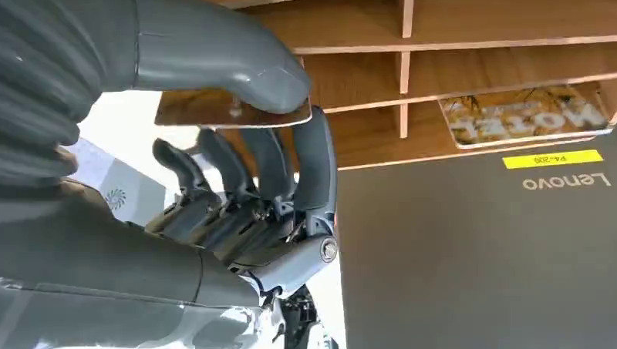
| depth margin the laptop lid at (481, 256) over the surface at (585, 52) (mm) | 83 |
